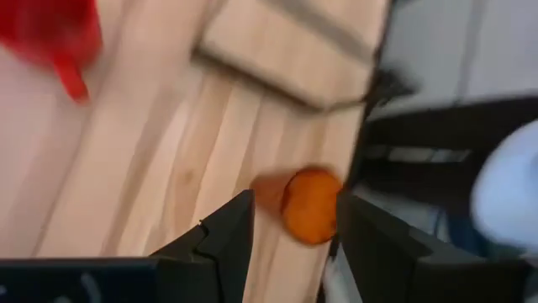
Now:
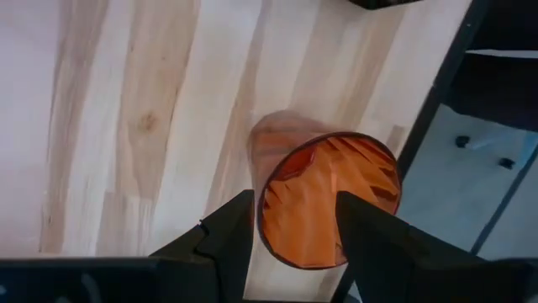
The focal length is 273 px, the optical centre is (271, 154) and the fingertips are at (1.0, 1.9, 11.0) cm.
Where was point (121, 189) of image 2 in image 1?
[163, 224]
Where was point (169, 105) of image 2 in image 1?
[202, 167]
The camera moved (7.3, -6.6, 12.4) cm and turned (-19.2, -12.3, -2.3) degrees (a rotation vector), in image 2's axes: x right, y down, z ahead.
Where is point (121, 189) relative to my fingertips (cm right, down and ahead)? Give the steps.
In image 1: (163, 224)
Lens distortion: small
Corrected for the turn = (163, 224) rotated by (19.2, 12.3, 2.3) degrees = (228, 126)
Shift in x = 228 - 121 = 107 px
Pixels from centre = 228 - 271 = -43 px
Depth = (focal length × move right - pixels from centre × move ahead) / shift = (273 × 7.3 - (-43) × 12.4) / 107 = (1992.9 - (-533.2)) / 107 = 2526.1 / 107 = 23.6 cm
Right of the camera ≈ -13.1 cm
Down from the camera ≈ 3.1 cm
From the fingertips = (right, down, depth) - fingertips = (-13.1, 3.1, 23.6) - (1.0, 1.9, 11.0) = (-14.1, 1.2, 12.6) cm
Between the fingers? no
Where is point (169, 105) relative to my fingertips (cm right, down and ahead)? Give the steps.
In image 1: (202, 167)
Lens distortion: small
Corrected for the turn = (202, 167) rotated by (19.2, 12.3, 2.3) degrees = (262, 72)
Shift in x = 262 - 169 = 93 px
Pixels from centre = 262 - 271 = -9 px
Depth = (focal length × move right - pixels from centre × move ahead) / shift = (273 × 7.3 - (-9) × 12.4) / 93 = (1992.9 - (-111.6)) / 93 = 2104.5 / 93 = 22.6 cm
Right of the camera = (x - centre x) × depth / focal length = (169 - 271) × 22.6 / 273 = -8.4 cm
Down from the camera = (y - centre y) × depth / focal length = (105 - 154) × 22.6 / 273 = -4.1 cm
From the fingertips = (right, down, depth) - fingertips = (-8.4, -4.1, 22.6) - (1.0, 1.9, 11.0) = (-9.4, -6.0, 11.6) cm
Between the fingers? no
